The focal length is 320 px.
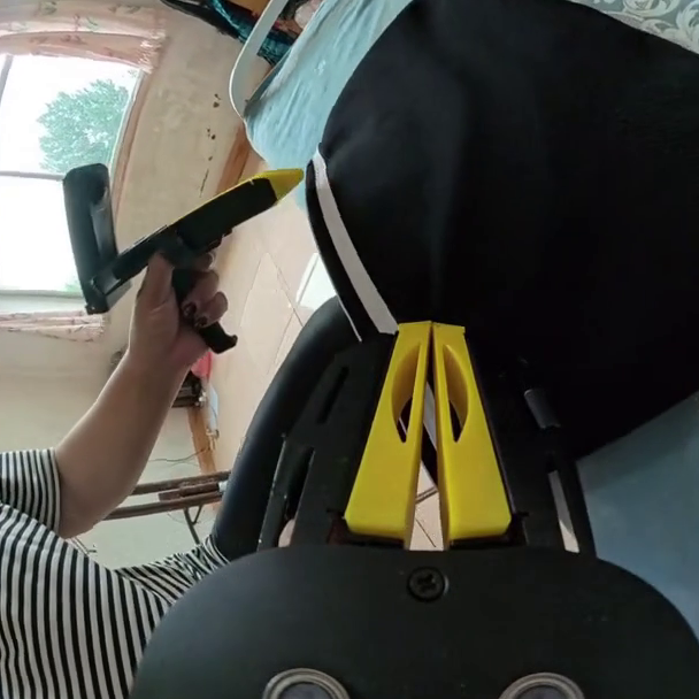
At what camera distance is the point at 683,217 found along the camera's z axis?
2.97 inches

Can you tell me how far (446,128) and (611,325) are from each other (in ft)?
0.450

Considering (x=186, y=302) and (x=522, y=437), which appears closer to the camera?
(x=522, y=437)

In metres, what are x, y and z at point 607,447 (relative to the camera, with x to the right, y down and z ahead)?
(0.124, 0.051, 0.120)

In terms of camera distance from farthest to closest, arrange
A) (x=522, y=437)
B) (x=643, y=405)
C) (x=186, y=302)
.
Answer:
1. (x=186, y=302)
2. (x=643, y=405)
3. (x=522, y=437)

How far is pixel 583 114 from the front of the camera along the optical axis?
0.096 metres

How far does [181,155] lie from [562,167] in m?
2.704

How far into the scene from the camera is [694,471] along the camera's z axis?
0.083 m

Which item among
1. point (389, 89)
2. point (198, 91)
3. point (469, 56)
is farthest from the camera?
point (198, 91)

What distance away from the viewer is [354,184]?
0.200 meters

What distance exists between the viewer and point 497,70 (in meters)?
0.124

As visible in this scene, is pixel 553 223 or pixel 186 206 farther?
pixel 186 206

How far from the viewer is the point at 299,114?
15.56 inches

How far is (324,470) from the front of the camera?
0.238 feet

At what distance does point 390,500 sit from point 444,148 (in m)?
0.170

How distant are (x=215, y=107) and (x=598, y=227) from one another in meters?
2.634

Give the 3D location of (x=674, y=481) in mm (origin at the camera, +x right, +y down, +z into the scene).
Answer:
(144, 65, 91)

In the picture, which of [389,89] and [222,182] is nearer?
[389,89]

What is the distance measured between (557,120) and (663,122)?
2.01 inches

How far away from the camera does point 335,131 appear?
0.758ft

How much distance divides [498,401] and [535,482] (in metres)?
0.026

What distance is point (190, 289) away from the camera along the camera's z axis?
0.261m

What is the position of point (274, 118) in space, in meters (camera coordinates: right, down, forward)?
(-0.146, -0.377, 0.463)
